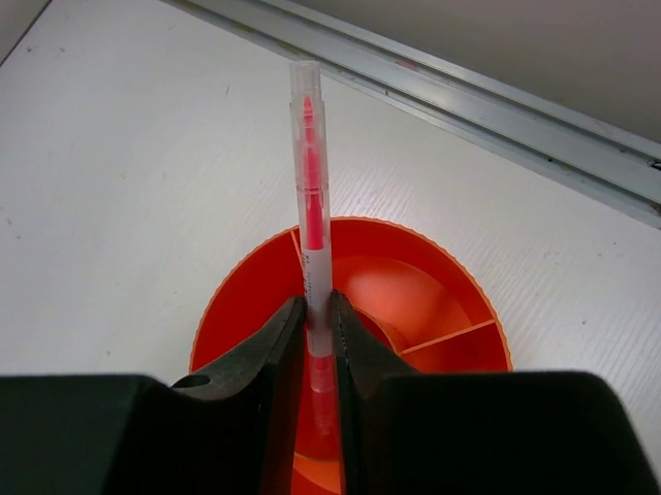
How much more remote from the camera is the spot at pixel x=113, y=40 than the spot at pixel x=490, y=32, in inches?
Answer:
4.3in
Need the farther of the spot at pixel x=264, y=440 and the spot at pixel x=483, y=191 from the camera.
Answer:
the spot at pixel x=483, y=191
Depth estimate for the spot at pixel x=123, y=342, please. (in inches)
Answer:
12.5in
At what distance from the camera does the spot at pixel x=584, y=165 appear, in inches?
Answer:
11.4in
Taking depth into account, what's the distance between the spot at pixel x=123, y=342 and the spot at pixel x=482, y=251, in inches?
Answer:
10.9in
Compute the depth of the spot at pixel x=482, y=251 in camera coordinates. (in inches)
Answer:
10.7in
Quick check: how far is the spot at pixel x=490, y=32 from the spot at pixel x=584, y=165, in inches?
Answer:
4.6in
